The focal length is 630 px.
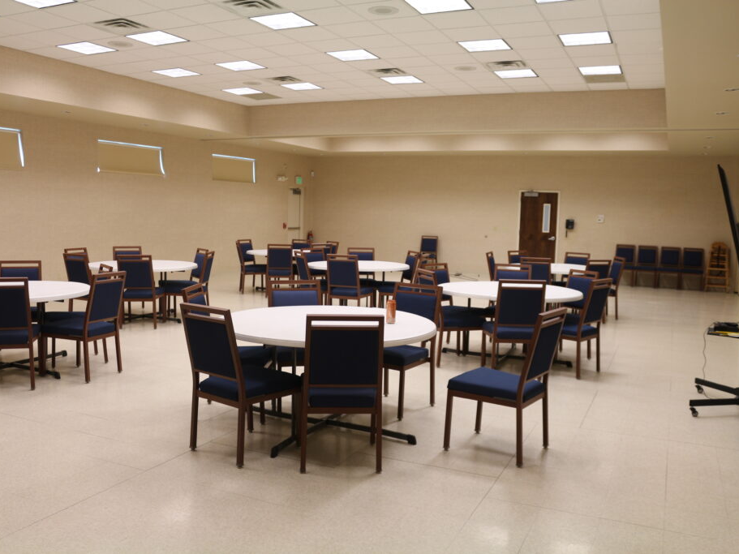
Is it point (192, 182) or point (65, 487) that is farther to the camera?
point (192, 182)

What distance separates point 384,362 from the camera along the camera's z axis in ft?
14.9

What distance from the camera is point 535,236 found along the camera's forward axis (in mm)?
16400

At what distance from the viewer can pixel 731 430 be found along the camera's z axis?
15.2 ft

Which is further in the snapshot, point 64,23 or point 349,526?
point 64,23

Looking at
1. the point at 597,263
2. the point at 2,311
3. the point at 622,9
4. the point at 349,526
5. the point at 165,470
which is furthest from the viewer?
the point at 597,263

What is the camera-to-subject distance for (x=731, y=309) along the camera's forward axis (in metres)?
11.2

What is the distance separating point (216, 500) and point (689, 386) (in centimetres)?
451

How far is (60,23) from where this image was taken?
747 cm

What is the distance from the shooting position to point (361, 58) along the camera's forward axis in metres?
8.92

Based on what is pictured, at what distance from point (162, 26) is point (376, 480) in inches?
245

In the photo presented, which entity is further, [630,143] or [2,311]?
[630,143]

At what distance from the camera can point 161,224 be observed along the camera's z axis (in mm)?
13718

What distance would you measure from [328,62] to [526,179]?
8572mm

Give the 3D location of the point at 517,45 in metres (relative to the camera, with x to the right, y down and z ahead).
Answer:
(1.86, -2.91, 7.97)

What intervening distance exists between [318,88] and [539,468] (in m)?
8.93

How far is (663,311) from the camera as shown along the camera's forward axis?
424 inches

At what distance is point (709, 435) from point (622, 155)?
1183cm

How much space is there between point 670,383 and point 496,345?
1.65m

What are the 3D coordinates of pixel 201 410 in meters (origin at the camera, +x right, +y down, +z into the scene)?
(-1.28, 1.01, 4.80)

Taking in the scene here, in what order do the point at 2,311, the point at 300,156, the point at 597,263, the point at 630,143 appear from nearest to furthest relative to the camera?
the point at 2,311
the point at 597,263
the point at 630,143
the point at 300,156

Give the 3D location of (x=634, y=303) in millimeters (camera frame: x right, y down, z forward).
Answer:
(4858, 491, 11666)

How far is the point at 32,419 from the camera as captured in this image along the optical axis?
447 centimetres
